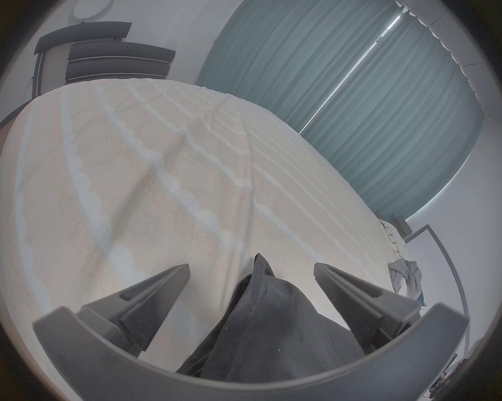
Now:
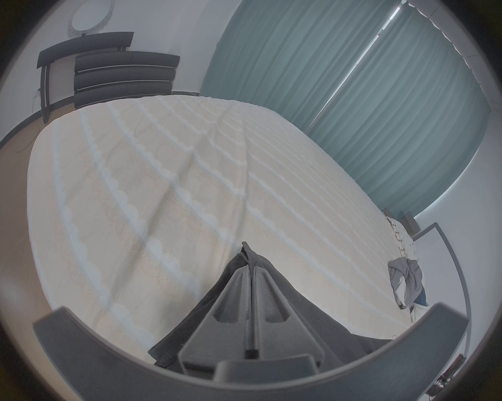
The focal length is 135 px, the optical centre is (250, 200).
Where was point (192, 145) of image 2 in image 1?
[185, 126]
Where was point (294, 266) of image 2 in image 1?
[313, 276]
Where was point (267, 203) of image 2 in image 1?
[276, 199]
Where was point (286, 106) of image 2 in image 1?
[281, 106]
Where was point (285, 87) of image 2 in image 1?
[281, 87]
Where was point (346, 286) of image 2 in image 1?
hidden
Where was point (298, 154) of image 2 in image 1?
[298, 152]
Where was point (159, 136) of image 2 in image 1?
[145, 115]
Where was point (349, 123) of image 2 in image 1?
[344, 126]
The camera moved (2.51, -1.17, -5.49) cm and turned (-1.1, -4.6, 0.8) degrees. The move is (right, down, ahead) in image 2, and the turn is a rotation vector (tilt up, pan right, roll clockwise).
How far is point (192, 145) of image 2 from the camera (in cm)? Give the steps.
In image 1: (185, 126)
Lens distortion: too large to triangulate
Depth by eye ≈ 25.7 cm
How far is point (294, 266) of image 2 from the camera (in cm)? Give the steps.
In image 1: (313, 276)
Lens distortion: too large to triangulate
Depth by eye ≈ 20.4 cm
